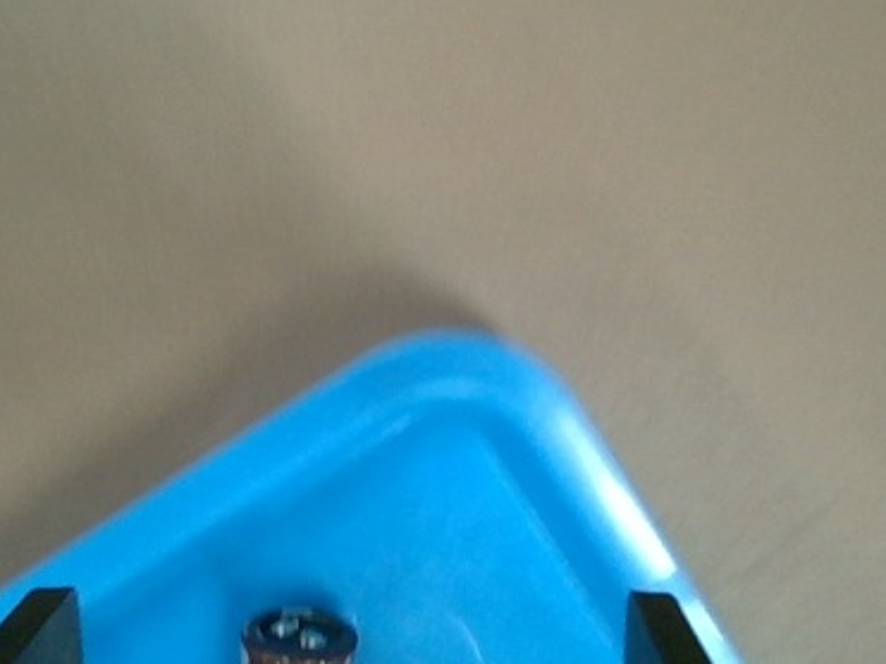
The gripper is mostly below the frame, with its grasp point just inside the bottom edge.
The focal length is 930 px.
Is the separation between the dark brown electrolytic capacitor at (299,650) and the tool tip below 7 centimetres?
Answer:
yes
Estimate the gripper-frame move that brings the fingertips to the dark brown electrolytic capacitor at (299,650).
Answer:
left 1.6 centimetres, down 2.5 centimetres, forward 4.8 centimetres
